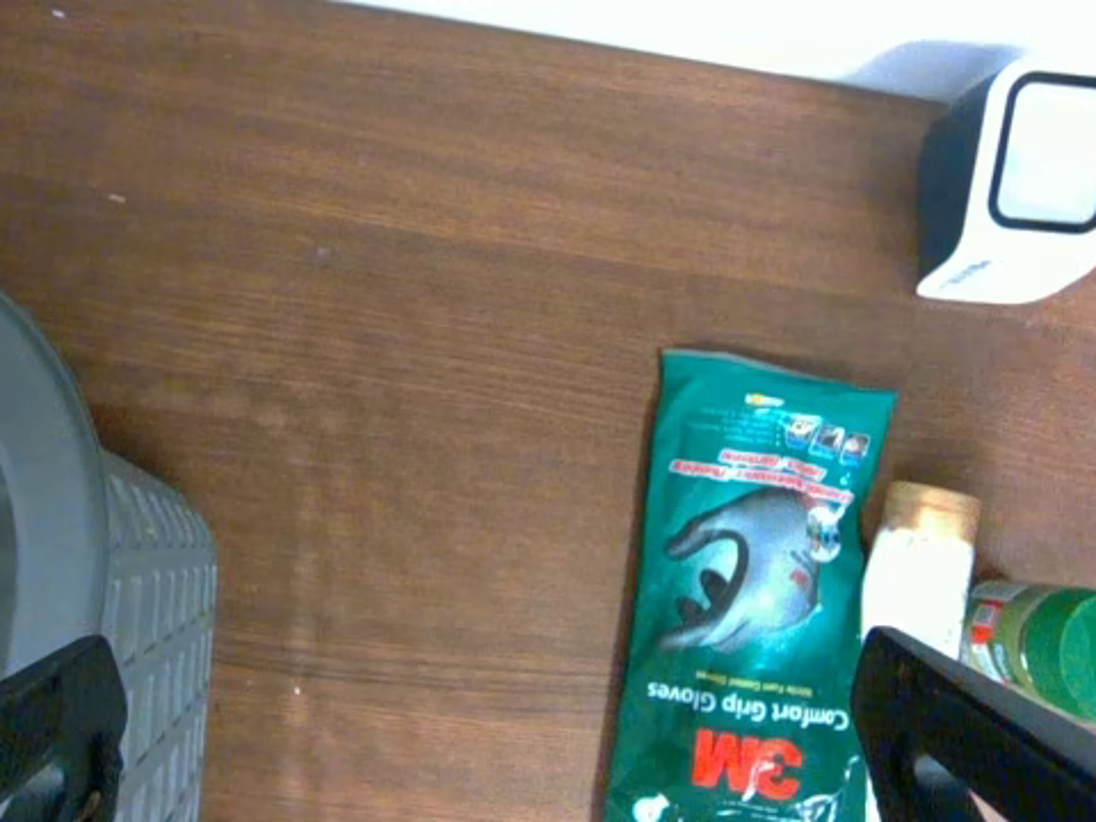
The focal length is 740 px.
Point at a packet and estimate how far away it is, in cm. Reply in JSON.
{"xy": [736, 750], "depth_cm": 40.3}
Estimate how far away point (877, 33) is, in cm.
45.2
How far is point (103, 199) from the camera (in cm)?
44.7
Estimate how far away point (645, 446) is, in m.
0.451
